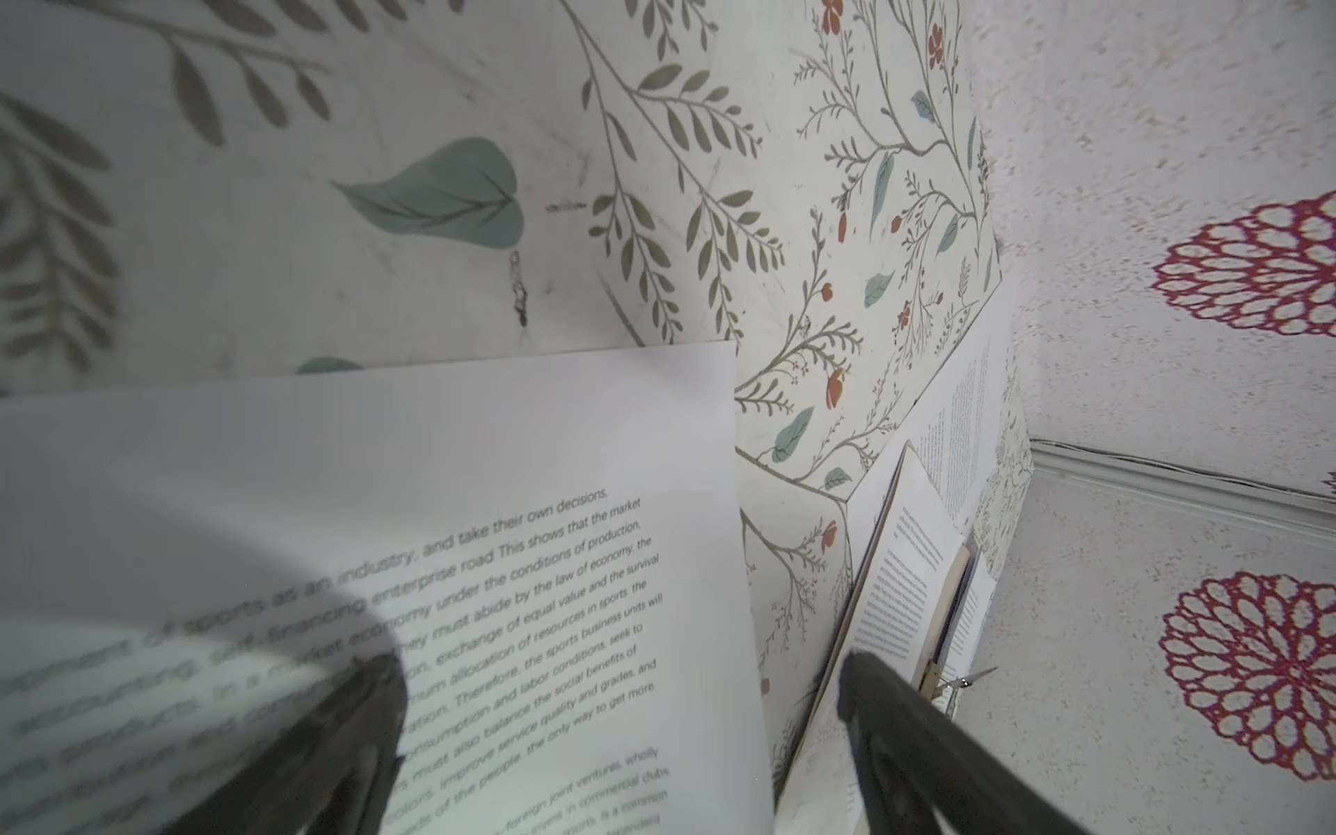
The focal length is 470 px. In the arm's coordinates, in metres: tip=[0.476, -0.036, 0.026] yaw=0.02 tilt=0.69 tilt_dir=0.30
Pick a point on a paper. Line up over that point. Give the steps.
Paper: at (484, 517)
Where the gripper would land: (540, 591)
Gap right in the image ≈ -0.013 m
Gap up in the image ≈ 0.024 m
Image right, in the arm's axes = (cos(yaw), sin(yaw)) = (cos(0.02), sin(0.02)) = (1.000, 0.020)
Image up, in the arm's axes = (-sin(yaw), cos(yaw)) = (-0.020, 1.000)
Move = gap right * image right + gap up * image up = -0.013 * (1.000, 0.020) + 0.024 * (-0.020, 1.000) = (-0.013, 0.024) m
Goal = tip + move = (0.476, -0.036) + (-0.013, 0.024) = (0.463, -0.012) m
Distance to move = sqrt((-0.013)^2 + 0.024^2) = 0.027 m
Lined up to begin with (within 0.02 m)? 0.027 >= 0.02, so no
